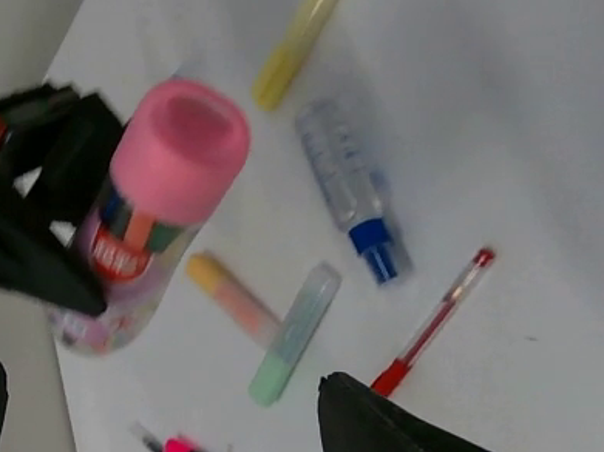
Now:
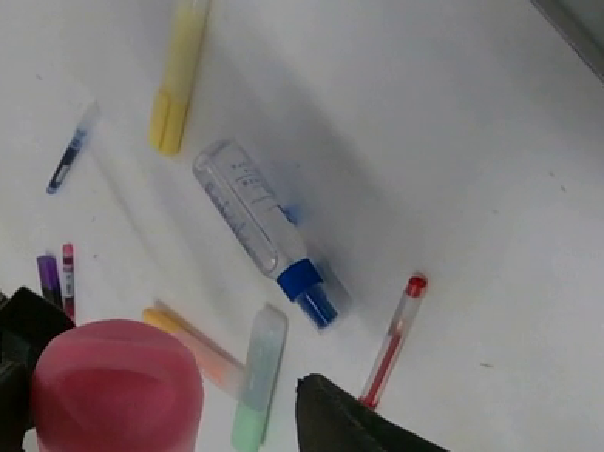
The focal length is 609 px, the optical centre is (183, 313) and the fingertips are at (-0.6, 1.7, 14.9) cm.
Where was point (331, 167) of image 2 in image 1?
[428, 139]
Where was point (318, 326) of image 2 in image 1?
[377, 281]
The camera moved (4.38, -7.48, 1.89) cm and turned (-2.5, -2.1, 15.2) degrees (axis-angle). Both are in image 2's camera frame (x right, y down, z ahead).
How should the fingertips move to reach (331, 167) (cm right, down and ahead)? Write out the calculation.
In image 1: (428, 139)
Lens distortion: small
Corrected for the turn = (428, 139) rotated by (2.5, 2.1, -15.2) degrees = (398, 44)
Parallax in y = 44 - 167 = -123 px
Pixels from centre = 44 - 313 = -269 px
Depth = (focal length * move down - pixels from centre * move ahead) / parallax = (609 * (-7.48) - (-269) * 1.89) / (-123) = (-4555.32 - (-508.41)) / (-123) = -4046.91 / (-123) = 32.9 cm
Right of the camera = (x - centre x) * depth / focal length = (331 - 183) * 32.9 / 609 = 8.0 cm
Down from the camera = (y - centre y) * depth / focal length = (167 - 313) * 32.9 / 609 = -7.9 cm
From the fingertips = (right, down, depth) - fingertips = (8.0, -7.9, 32.9) - (-0.6, 1.7, 14.9) = (8.6, -9.6, 18.0) cm
Between the fingers? no
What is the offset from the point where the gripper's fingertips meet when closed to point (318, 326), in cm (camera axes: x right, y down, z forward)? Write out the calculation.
In image 1: (377, 281)
Lens distortion: small
Corrected for the turn = (377, 281) rotated by (2.5, 2.1, -15.2) degrees = (384, 200)
Parallax in y = 200 - 326 = -126 px
Pixels from centre = 200 - 313 = -113 px
Depth = (focal length * move down - pixels from centre * move ahead) / parallax = (609 * (-7.48) - (-113) * 1.89) / (-126) = (-4555.32 - (-213.57)) / (-126) = -4341.75 / (-126) = 34.5 cm
Right of the camera = (x - centre x) * depth / focal length = (318 - 183) * 34.5 / 609 = 7.6 cm
Down from the camera = (y - centre y) * depth / focal length = (326 - 313) * 34.5 / 609 = 0.7 cm
From the fingertips = (right, down, depth) - fingertips = (7.6, 0.7, 34.5) - (-0.6, 1.7, 14.9) = (8.2, -1.0, 19.6) cm
Between the fingers? no
